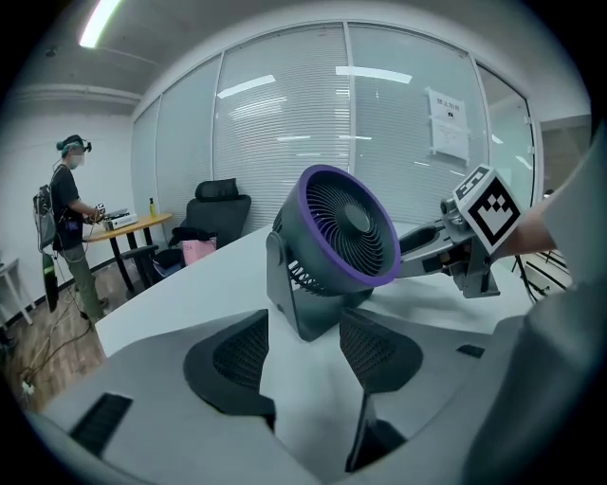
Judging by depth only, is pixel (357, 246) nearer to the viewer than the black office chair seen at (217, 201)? yep
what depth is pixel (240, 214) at 93.7 centimetres from the camera.
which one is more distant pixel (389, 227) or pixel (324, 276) Probably pixel (389, 227).
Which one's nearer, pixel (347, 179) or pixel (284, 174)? It looks like pixel (347, 179) is nearer.
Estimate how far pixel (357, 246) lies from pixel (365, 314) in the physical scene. 8.1 centimetres
